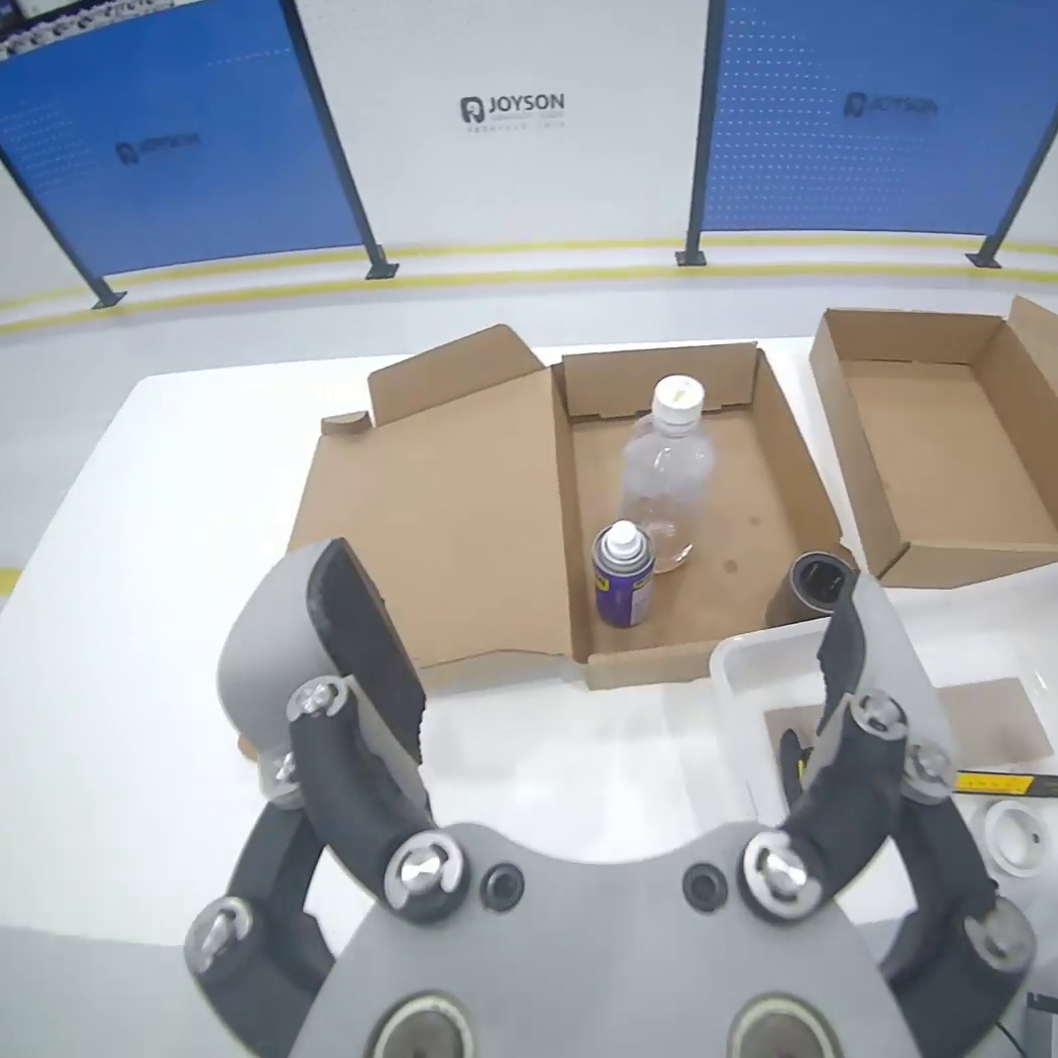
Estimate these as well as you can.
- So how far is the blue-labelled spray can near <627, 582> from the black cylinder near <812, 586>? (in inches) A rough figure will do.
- About 5 in
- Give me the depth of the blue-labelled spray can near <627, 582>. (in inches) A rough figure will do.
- About 13 in
